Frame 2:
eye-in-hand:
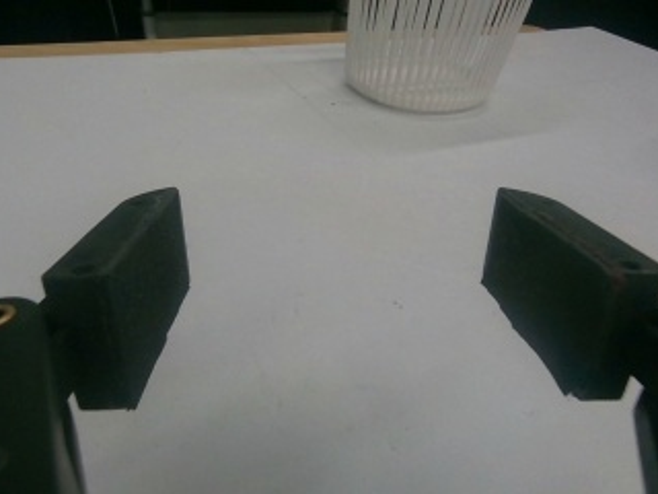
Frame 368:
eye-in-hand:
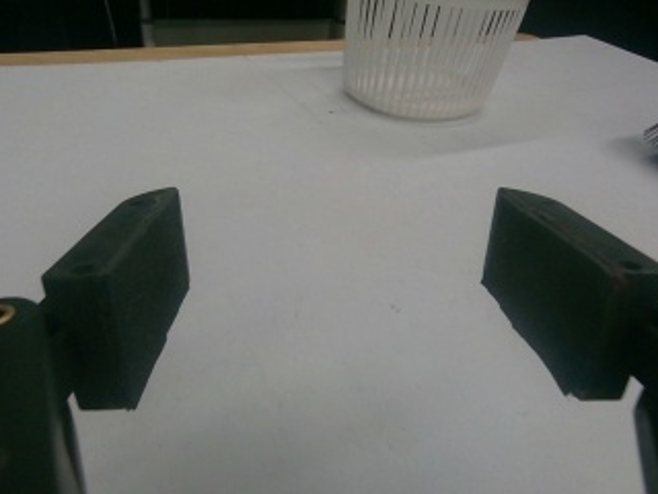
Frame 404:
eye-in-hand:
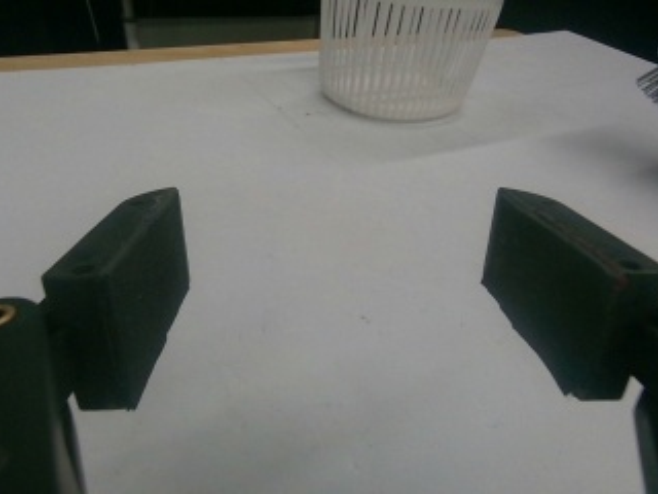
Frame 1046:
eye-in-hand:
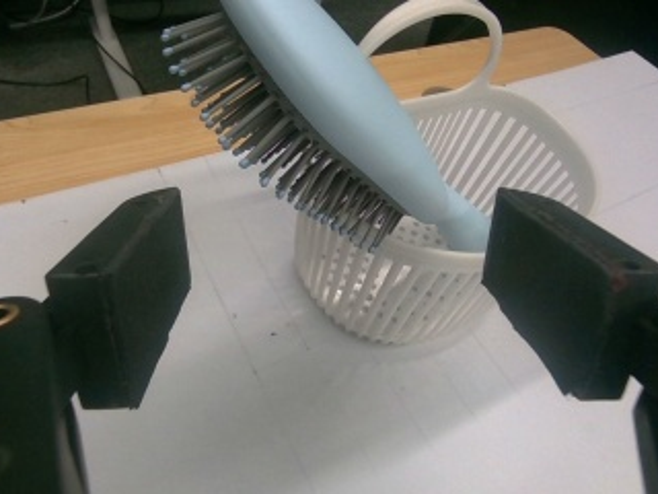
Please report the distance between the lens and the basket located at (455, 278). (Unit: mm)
183
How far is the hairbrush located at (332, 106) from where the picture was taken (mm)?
107
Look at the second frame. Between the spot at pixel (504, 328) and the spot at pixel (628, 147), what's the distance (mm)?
272
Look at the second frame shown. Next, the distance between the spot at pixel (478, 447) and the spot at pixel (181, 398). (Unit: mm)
100
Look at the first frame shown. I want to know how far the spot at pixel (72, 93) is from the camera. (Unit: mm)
301
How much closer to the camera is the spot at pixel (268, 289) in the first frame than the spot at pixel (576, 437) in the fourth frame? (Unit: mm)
50
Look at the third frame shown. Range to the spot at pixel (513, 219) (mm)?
101
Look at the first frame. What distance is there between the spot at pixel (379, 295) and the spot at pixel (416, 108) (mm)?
195
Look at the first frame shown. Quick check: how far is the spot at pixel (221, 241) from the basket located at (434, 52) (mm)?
208
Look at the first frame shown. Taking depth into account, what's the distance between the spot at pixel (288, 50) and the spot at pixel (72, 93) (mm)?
207
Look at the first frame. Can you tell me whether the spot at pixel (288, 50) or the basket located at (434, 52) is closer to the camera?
basket located at (434, 52)
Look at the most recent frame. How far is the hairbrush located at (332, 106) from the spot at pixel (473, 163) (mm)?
182
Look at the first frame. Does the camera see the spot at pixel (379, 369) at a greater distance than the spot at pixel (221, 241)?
No
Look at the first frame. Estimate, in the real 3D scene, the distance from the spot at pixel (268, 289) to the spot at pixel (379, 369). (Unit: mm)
56
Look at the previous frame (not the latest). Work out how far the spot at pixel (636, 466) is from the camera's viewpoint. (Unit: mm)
154
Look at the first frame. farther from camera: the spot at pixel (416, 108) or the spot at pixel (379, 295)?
spot at pixel (416, 108)
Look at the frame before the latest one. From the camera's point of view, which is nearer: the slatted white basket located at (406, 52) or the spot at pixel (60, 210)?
spot at pixel (60, 210)
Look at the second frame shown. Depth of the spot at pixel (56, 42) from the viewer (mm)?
1311
